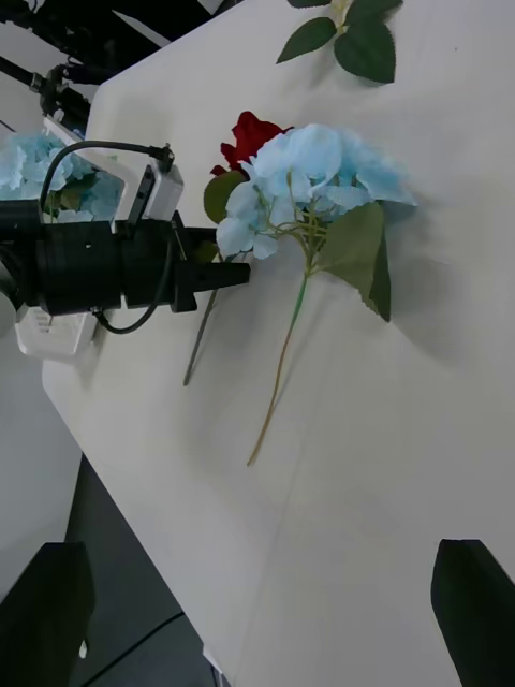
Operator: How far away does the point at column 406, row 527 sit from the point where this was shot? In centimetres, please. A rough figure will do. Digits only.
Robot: 29
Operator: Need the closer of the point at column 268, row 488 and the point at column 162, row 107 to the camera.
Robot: point at column 268, row 488
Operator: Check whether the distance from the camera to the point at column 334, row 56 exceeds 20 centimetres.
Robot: yes
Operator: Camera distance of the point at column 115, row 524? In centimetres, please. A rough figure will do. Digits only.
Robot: 241
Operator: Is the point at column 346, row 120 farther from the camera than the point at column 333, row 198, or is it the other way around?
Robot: point at column 346, row 120
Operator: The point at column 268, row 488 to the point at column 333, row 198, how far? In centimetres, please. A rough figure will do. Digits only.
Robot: 27
